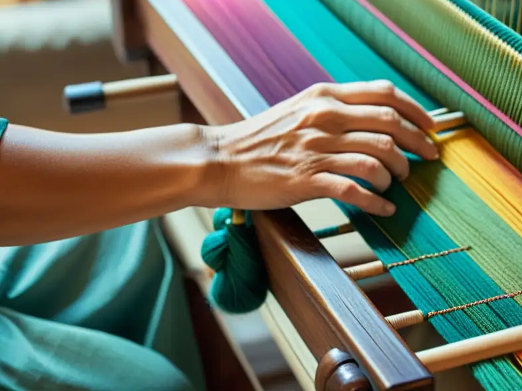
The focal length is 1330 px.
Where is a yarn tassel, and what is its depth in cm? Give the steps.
Location: (235, 264)
Edges: (225, 208), (244, 312)
Size in pixels = √((244 − 225)² + (312 − 208)²) = 106 px
True size ≈ 7.8 cm
Distance = focal length × true size ÷ size in pixels = 1330 × 7.8 ÷ 106 = 97.9 cm
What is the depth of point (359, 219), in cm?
95.7
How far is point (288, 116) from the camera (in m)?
0.98
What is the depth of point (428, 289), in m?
0.88
